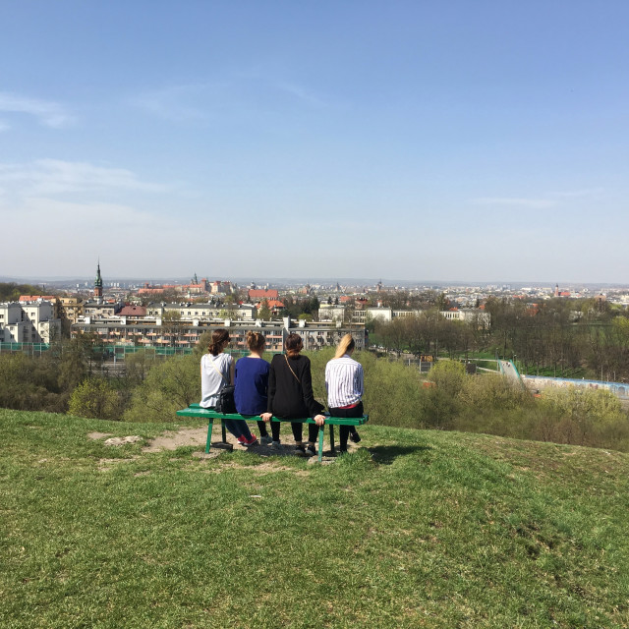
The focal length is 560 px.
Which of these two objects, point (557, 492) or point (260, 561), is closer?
point (260, 561)

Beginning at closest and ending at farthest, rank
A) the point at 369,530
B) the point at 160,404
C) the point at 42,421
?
the point at 369,530, the point at 42,421, the point at 160,404

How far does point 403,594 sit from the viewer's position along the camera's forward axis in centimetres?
477

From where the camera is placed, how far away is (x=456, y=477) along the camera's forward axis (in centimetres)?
734

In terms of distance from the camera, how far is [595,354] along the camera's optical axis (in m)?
66.5

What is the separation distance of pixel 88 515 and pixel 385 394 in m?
23.2

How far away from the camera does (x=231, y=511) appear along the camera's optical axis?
6023 mm

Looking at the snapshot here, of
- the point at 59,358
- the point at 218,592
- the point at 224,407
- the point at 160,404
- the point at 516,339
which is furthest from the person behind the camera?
the point at 516,339

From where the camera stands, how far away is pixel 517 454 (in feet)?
35.2

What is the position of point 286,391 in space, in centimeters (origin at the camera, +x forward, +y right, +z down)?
(812, -41, 112)

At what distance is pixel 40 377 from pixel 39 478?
131 feet

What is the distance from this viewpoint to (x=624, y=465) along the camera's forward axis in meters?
10.8

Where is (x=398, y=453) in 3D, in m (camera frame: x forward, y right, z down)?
(8.55, 1.28, 2.12)

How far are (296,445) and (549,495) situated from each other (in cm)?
392

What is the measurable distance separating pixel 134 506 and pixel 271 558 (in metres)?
1.91

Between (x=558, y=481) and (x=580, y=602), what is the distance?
176 inches

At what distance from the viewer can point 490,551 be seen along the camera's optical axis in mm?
5703

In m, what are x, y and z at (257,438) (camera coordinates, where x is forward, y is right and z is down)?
(9.84, -1.01, 2.18)

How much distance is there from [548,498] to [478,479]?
1.59 meters

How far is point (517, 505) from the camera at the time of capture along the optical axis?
6941 mm

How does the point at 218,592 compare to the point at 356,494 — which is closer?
the point at 218,592

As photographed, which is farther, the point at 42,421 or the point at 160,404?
the point at 160,404

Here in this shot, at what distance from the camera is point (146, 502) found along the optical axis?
6273 millimetres
